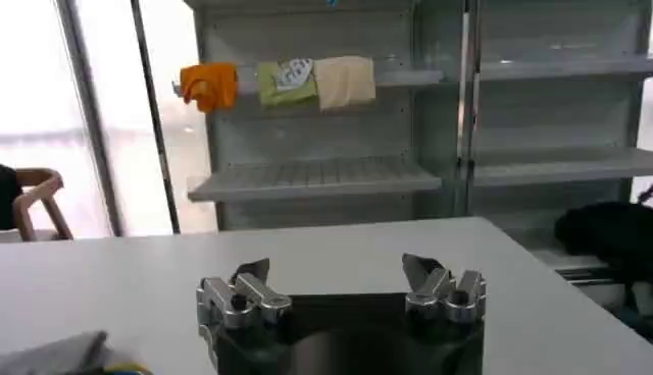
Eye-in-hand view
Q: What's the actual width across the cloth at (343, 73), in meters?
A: 0.187 meters wide.
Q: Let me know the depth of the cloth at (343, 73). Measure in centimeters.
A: Maybe 110.3 centimeters.
